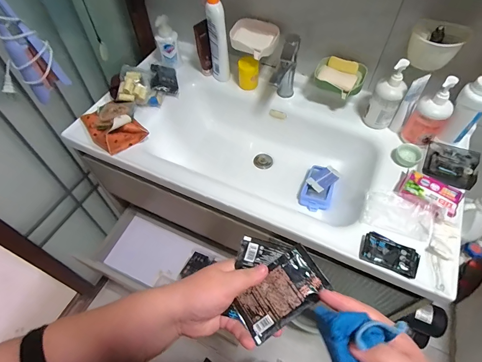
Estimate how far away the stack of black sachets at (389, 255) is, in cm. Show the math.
Endpoints: (360, 242), (418, 265)
Physical size ≈ 12.8 cm
Apparent size = √((418 − 360)² + (265 − 242)²) = 62 px
Focal length ≈ 300 px
Depth = focal length × physical size / apparent size = 300 × 12.8 / 62 = 61.9 cm
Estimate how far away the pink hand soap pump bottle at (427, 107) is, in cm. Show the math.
Endpoints: (455, 76), (410, 143)
Physical size ≈ 18.9 cm
Apparent size = √((455 − 410)² + (143 − 76)²) = 81 px
Depth = focal length × physical size / apparent size = 300 × 18.9 / 81 = 70.0 cm
